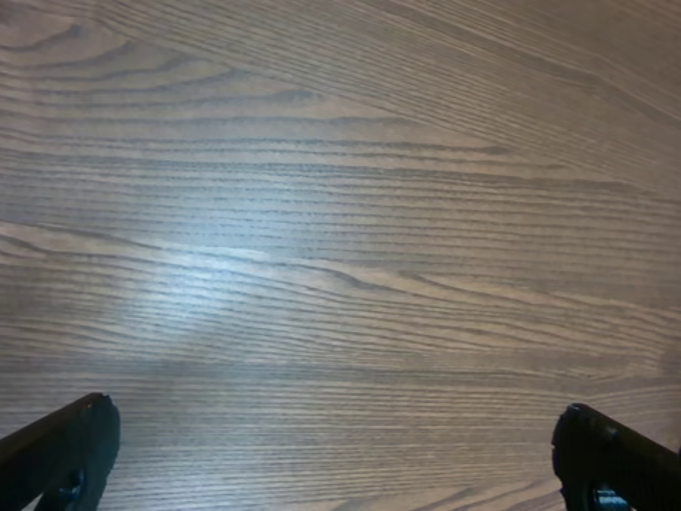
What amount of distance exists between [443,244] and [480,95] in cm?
13.6

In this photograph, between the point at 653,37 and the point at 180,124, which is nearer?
the point at 180,124

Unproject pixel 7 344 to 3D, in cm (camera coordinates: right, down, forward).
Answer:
(-17.9, 4.8, 24.5)

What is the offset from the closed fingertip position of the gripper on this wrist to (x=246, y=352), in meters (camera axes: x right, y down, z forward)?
(-0.060, 0.029, 0.203)

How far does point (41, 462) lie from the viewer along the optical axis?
0.072 meters

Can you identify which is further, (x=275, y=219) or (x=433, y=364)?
(x=433, y=364)

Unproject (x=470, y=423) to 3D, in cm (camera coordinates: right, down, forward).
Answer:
(10.4, 13.5, 36.9)

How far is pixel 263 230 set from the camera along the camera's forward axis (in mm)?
308

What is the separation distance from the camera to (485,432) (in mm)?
375

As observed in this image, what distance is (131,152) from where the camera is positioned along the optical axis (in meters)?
0.277

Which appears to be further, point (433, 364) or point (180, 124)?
point (433, 364)

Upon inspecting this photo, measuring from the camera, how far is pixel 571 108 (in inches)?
17.37

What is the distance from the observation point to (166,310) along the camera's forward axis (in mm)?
280

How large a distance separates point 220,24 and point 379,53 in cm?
12.1

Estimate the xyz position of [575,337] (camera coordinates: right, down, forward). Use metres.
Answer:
(0.217, 0.075, 0.424)

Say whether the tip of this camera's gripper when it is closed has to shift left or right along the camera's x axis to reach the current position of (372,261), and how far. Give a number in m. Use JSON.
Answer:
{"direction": "right", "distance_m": 0.025}

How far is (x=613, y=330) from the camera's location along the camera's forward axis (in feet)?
1.467

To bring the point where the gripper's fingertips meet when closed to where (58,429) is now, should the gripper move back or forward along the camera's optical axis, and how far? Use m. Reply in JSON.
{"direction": "back", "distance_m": 0.019}

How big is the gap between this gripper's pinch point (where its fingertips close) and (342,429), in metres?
0.244

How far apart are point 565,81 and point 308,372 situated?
36.4 cm

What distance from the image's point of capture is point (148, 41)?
28.5cm

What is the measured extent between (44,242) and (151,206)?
60 millimetres

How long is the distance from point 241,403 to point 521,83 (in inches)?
14.13

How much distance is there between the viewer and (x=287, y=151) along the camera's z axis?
0.318 metres

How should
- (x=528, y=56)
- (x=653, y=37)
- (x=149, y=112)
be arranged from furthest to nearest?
(x=653, y=37), (x=528, y=56), (x=149, y=112)

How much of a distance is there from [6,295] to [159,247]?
0.083m

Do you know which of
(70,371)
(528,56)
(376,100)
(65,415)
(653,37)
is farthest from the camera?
(653,37)
